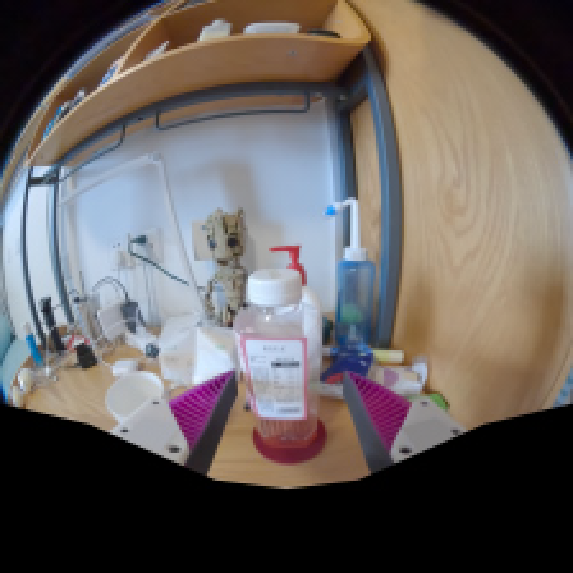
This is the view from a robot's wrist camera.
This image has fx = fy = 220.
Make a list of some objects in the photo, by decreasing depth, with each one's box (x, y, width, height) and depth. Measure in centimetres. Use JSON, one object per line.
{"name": "black power adapter", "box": [120, 302, 26, 31], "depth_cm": 38.6}
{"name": "blue plastic squeeze bottle", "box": [325, 197, 51, 153], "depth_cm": 32.9}
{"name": "wooden robot figurine", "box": [205, 210, 41, 117], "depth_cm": 31.4}
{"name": "white plastic bag", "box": [156, 315, 44, 71], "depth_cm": 30.9}
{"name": "red round coaster", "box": [253, 420, 74, 43], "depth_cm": 18.8}
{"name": "white bowl", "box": [105, 371, 59, 51], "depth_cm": 16.9}
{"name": "clear plastic bottle", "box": [233, 269, 89, 179], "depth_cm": 14.8}

